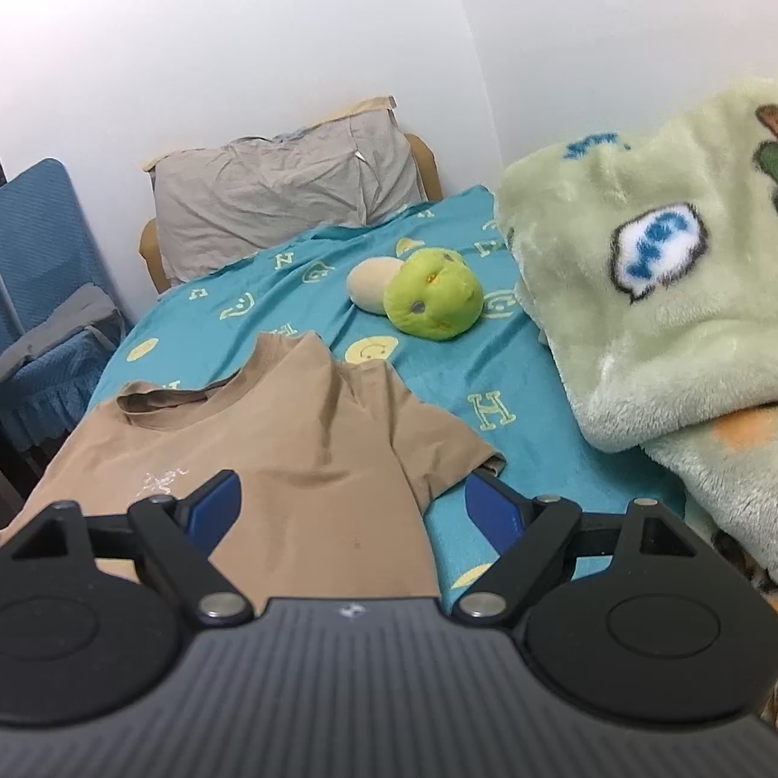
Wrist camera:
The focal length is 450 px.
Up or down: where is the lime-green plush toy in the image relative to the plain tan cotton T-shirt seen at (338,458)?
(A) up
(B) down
A
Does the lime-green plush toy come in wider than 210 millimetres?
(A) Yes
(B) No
B
